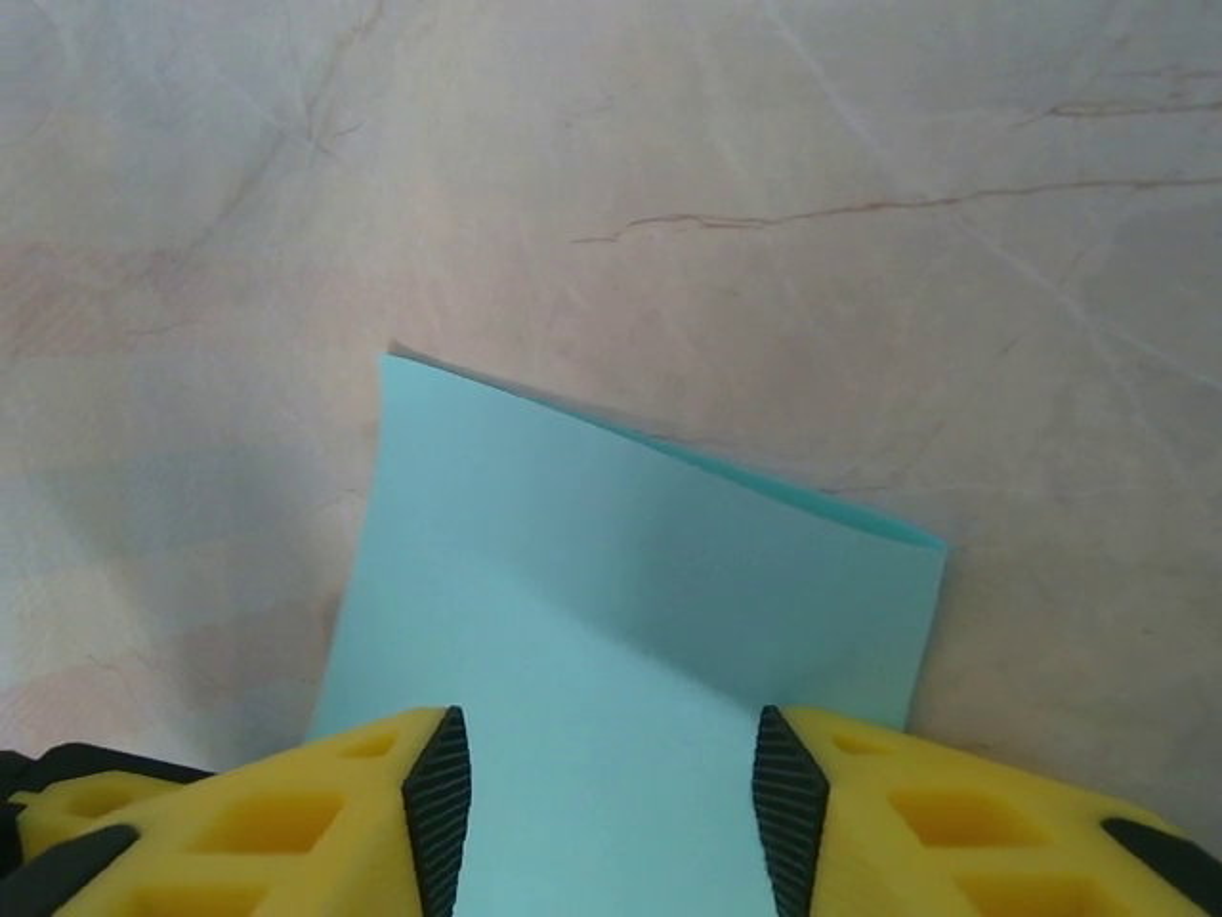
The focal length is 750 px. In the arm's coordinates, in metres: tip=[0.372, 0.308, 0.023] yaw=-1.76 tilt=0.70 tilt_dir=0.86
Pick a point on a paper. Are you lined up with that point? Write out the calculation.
Paper: at (631, 591)
Spot straight below the gripper: (663, 709)
Gap right in the image ~ -0.005 m
Gap up in the image ~ 0.015 m
Image right, in the arm's axes = (cos(yaw), sin(yaw)) = (cos(-1.76), sin(-1.76)) = (-0.188, -0.982)
Image up, in the arm's axes = (-sin(yaw), cos(yaw)) = (0.982, -0.188)
Move = gap right * image right + gap up * image up = -0.005 * (-0.188, -0.982) + 0.015 * (0.982, -0.188) = (0.016, 0.002) m
Target = tip + move = (0.372, 0.308) + (0.016, 0.002) = (0.388, 0.310) m
Length of the move = sqrt(0.016**2 + 0.002**2) = 0.016 m
Lined up (within 0.02 m)? 0.016 < 0.02, so yes
